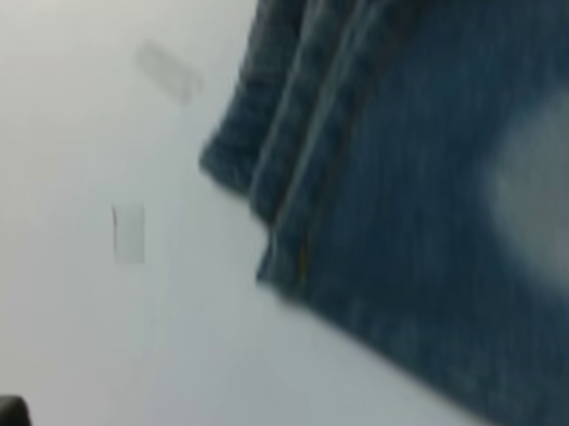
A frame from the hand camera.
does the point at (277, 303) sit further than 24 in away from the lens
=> Nope
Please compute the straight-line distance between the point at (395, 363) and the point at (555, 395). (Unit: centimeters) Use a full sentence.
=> Measured in 3D, the distance from the point at (395, 363) to the point at (555, 395) is 7.5 cm.
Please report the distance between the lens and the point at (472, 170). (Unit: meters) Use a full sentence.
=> The point at (472, 170) appears at a camera distance of 0.360 m.
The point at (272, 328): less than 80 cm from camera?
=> Yep
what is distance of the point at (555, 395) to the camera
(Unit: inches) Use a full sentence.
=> From the viewpoint of this photo, the point at (555, 395) is 13.4 in away.
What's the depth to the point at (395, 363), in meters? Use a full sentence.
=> The distance between the lens and the point at (395, 363) is 0.381 m.
